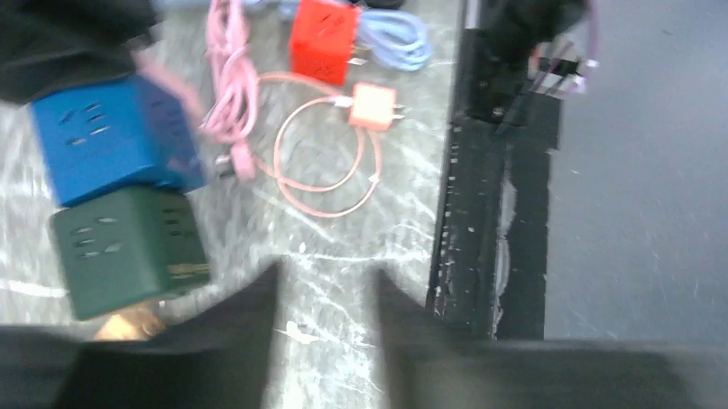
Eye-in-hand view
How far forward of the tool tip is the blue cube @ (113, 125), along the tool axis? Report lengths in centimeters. 7.3 cm.
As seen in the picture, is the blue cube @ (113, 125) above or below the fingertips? Above.
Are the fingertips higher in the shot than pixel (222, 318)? Yes.
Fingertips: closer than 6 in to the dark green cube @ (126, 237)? Yes.
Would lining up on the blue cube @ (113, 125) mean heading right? No.
